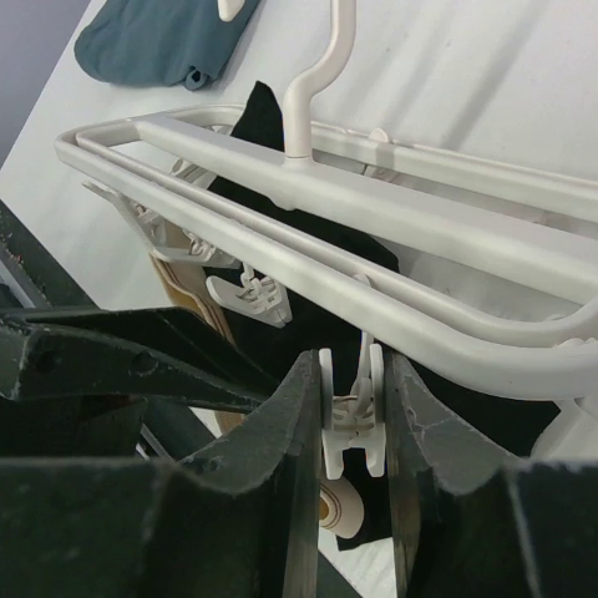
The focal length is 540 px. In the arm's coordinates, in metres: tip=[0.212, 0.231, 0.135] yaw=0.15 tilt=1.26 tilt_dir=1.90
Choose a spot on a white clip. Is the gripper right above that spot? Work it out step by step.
White clip: at (258, 299)
Going straight down, the gripper lands at: (492, 410)
Error right in the picture ≈ -0.082 m
Error up in the picture ≈ 0.048 m
Picture right, in the arm's axes = (cos(yaw), sin(yaw)) = (cos(0.15), sin(0.15)) = (0.989, 0.149)
Picture up, in the arm's axes = (-sin(yaw), cos(yaw)) = (-0.149, 0.989)
Move = error right × picture right + error up × picture up = -0.082 × (0.989, 0.149) + 0.048 × (-0.149, 0.989) = (-0.088, 0.035) m
Goal = tip + move = (0.212, 0.231) + (-0.088, 0.035) = (0.124, 0.266) m
Length of the move = √((-0.088)² + 0.035²) = 0.095 m
Lined up (within 0.02 m)? 0.095 ≥ 0.02, so no
